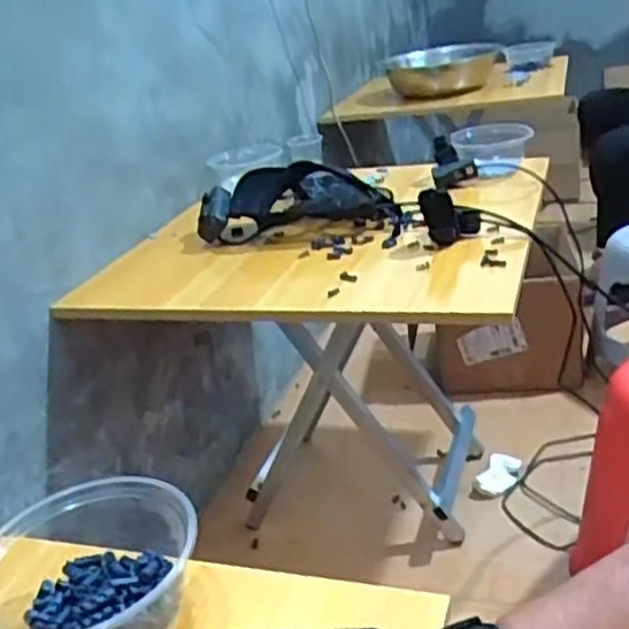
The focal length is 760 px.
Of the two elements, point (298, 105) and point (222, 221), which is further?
point (298, 105)

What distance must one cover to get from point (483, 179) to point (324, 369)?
0.397 metres

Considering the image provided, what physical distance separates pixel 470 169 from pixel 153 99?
51.0cm

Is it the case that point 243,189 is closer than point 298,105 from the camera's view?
Yes

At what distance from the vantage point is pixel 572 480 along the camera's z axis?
1293 mm

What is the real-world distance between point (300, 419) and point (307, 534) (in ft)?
0.738

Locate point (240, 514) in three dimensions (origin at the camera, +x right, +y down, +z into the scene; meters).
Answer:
(-0.128, 0.347, 1.320)

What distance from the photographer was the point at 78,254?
3.379 ft

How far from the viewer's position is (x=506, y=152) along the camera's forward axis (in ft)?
3.999

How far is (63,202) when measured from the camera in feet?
3.285

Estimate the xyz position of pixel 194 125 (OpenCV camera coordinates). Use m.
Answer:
(-0.206, -0.325, 1.306)

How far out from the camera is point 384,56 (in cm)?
201.3

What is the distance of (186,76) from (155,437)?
60.6 centimetres

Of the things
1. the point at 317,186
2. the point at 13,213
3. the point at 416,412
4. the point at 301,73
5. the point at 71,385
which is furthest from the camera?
the point at 301,73

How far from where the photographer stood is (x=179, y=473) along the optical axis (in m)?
1.233

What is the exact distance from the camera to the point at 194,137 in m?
1.305

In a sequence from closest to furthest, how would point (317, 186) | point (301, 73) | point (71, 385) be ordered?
point (71, 385) → point (317, 186) → point (301, 73)

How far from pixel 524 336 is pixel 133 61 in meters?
0.855

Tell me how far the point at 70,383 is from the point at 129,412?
0.128 m

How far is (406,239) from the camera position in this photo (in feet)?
3.351

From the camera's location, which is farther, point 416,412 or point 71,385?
point 416,412

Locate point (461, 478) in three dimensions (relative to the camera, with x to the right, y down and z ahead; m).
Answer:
(0.258, 0.288, 1.335)

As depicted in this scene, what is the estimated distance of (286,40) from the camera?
158.9 cm
